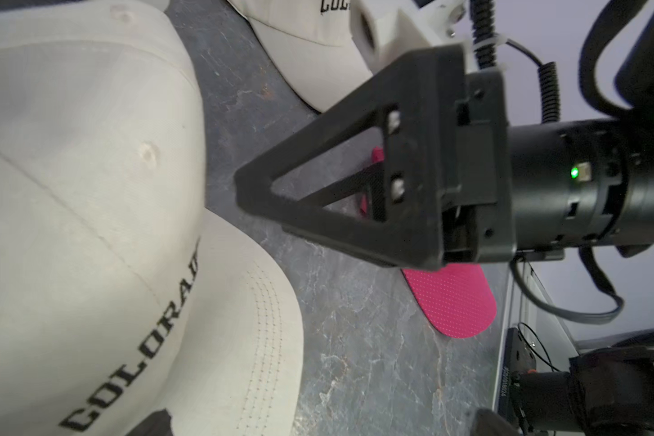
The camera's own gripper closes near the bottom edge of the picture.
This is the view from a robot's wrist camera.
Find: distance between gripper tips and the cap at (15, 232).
The cap at (15, 232) lies roughly 0.097m from the fingertips.
